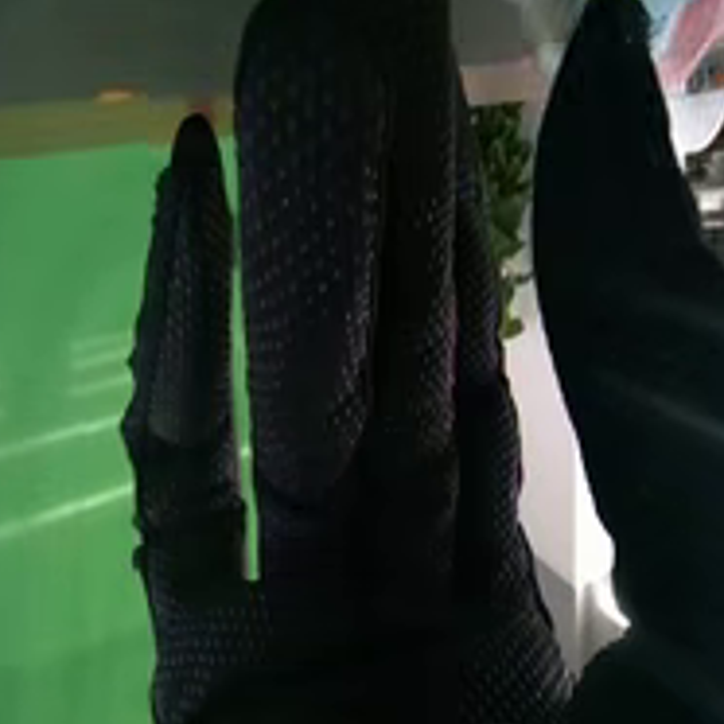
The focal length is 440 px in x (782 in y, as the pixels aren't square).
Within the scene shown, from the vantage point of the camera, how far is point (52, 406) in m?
1.086

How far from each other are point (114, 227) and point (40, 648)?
2.194ft

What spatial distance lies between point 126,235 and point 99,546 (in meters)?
0.488

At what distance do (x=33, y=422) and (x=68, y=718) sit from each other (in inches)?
19.04

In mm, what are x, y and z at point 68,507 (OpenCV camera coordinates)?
(-784, 219, 1127)

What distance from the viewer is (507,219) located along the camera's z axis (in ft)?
9.236

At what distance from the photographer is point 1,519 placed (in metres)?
1.067

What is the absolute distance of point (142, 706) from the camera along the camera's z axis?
1.259 meters

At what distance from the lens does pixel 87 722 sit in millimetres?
1201

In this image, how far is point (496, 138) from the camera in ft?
8.918

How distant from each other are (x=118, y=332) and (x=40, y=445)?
0.252m

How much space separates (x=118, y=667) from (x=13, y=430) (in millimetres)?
466

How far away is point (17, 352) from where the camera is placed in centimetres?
104.5

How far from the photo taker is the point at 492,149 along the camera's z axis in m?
2.711

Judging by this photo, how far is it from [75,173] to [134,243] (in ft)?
0.531

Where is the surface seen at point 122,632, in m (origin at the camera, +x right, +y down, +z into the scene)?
(-0.683, 0.434, 1.217)

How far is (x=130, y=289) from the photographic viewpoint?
1121mm

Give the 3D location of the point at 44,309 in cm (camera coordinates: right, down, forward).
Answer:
(-79.8, -7.4, 105.6)
